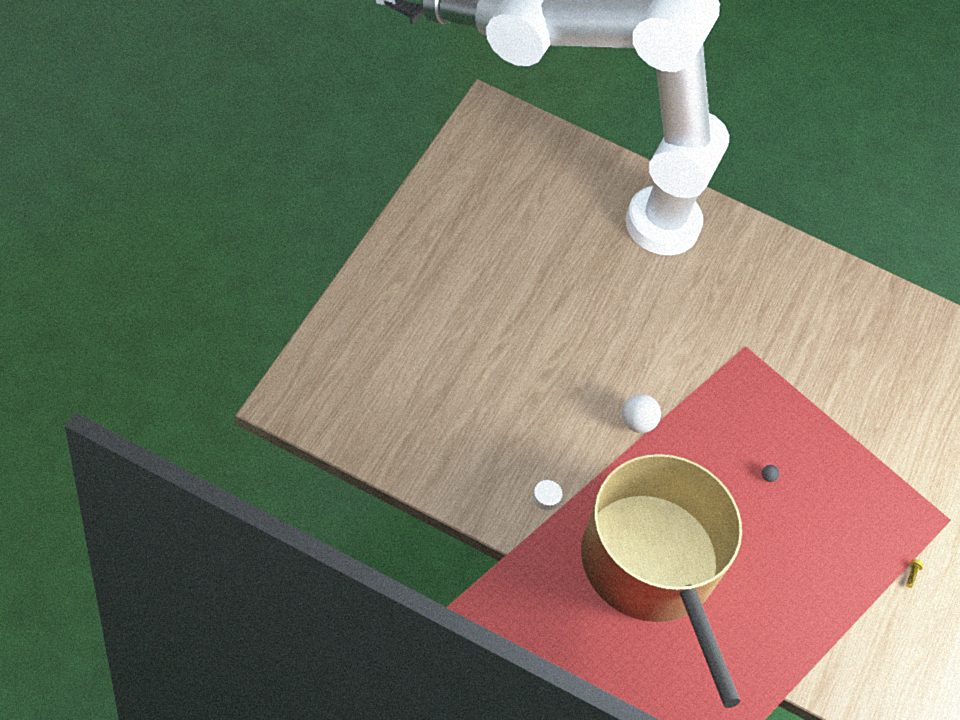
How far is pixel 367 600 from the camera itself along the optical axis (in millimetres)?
1611

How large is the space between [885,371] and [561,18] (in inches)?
29.27

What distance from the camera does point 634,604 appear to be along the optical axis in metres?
2.054

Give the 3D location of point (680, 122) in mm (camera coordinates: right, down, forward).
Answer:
(291, -345, 2230)

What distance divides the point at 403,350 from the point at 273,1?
1.607 meters

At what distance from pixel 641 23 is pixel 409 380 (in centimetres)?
60.6

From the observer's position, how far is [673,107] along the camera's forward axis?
221.2 cm

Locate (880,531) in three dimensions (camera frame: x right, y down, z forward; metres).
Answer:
(0.578, 0.247, 2.214)

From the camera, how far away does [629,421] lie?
221.6 cm

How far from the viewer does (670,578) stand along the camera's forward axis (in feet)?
6.968

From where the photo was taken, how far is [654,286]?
2401 millimetres

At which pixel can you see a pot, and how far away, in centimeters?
[664, 546], 215.0 centimeters

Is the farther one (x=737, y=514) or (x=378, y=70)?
(x=378, y=70)

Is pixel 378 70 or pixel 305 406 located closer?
pixel 305 406

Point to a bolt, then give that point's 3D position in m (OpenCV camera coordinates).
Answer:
(914, 571), at (0.614, 0.299, 2.170)

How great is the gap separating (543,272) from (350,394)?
0.379 metres

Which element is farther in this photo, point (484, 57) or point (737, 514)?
point (484, 57)

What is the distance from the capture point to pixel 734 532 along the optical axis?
2.074 m

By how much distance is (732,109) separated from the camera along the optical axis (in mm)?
3610
